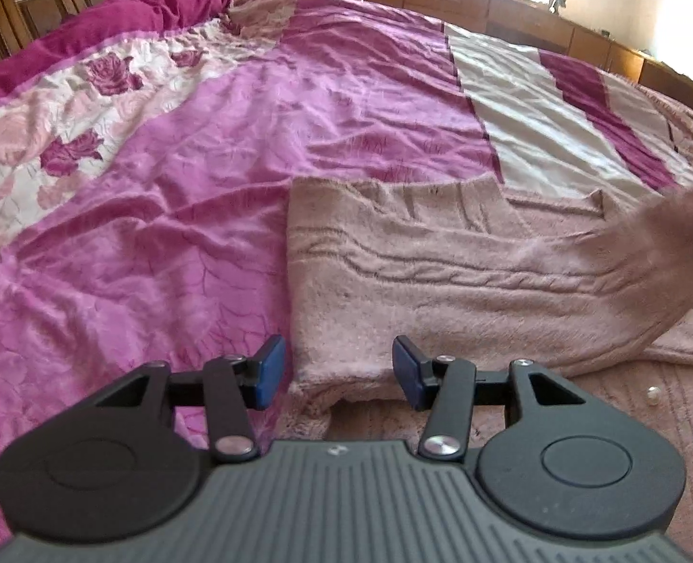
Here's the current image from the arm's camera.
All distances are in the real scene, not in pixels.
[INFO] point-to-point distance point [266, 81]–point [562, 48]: 88.9 in
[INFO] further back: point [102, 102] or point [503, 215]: point [102, 102]
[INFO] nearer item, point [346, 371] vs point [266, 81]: point [346, 371]
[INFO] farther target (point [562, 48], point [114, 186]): point [562, 48]
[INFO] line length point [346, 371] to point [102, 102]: 20.4 in
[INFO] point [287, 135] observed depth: 12.8 in
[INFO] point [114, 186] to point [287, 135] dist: 7.0 in
